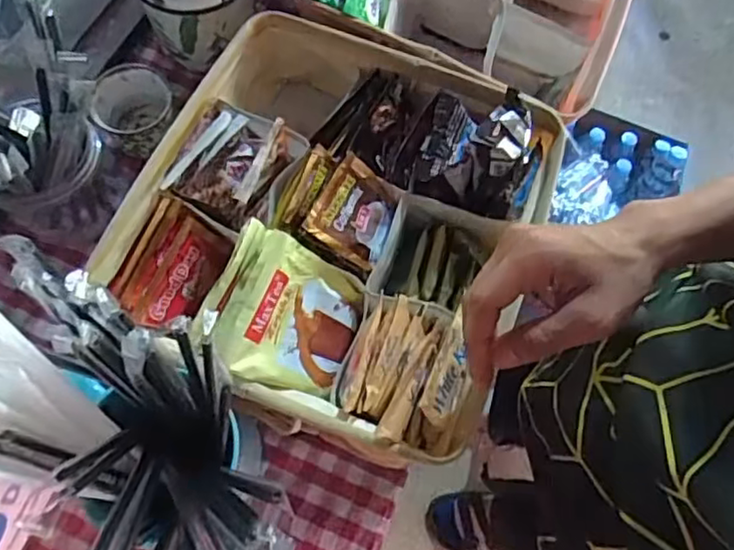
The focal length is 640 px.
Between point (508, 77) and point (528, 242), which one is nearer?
point (528, 242)

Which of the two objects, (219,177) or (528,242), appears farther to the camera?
(219,177)

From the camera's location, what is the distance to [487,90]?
0.498 meters

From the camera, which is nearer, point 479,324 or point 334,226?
point 479,324

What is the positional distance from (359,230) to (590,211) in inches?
35.57

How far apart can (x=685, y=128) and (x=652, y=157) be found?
0.465m

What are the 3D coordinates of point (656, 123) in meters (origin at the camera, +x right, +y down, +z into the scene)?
(0.807, -0.425, 1.696)

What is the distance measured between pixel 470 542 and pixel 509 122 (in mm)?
1018

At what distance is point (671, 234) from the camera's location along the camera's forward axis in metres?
0.356

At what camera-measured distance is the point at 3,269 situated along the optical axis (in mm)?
555

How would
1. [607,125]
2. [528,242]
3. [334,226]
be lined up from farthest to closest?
1. [607,125]
2. [334,226]
3. [528,242]

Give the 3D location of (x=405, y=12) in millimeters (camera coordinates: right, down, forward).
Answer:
(39, -263, 602)

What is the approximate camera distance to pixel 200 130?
1.647 feet

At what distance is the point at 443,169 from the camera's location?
489mm

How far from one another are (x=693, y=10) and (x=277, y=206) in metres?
1.811

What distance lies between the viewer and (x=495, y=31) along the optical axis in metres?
0.553

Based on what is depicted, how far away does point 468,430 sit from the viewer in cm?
43.3

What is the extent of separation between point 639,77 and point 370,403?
1.616 meters

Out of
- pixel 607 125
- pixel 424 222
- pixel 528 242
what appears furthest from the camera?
pixel 607 125

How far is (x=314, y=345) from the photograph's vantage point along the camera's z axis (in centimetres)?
46.1

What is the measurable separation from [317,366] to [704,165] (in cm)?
153.3

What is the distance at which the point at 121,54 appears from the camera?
0.613 meters

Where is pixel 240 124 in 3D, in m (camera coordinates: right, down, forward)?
(-0.099, -0.120, 0.492)
